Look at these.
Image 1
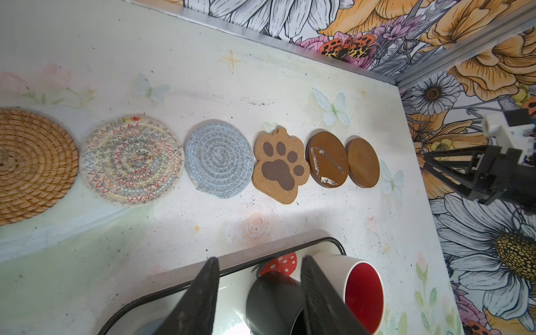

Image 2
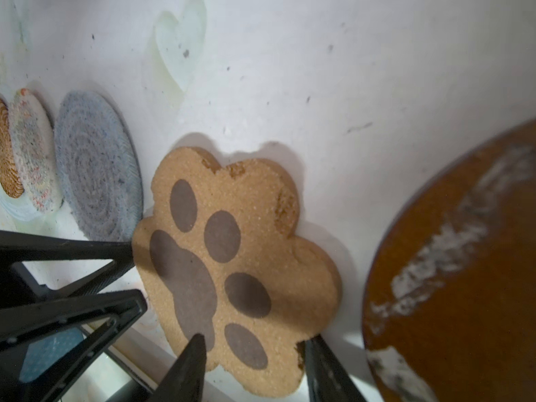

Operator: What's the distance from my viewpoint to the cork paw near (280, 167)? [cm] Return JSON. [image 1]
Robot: {"value_cm": 32.5}
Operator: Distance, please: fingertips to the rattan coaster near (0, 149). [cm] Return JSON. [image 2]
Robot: {"value_cm": 37.5}
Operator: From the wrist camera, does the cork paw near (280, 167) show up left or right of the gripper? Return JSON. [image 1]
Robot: {"value": "right"}
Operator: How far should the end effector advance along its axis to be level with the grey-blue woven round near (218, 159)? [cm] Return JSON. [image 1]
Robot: {"value_cm": 18.9}
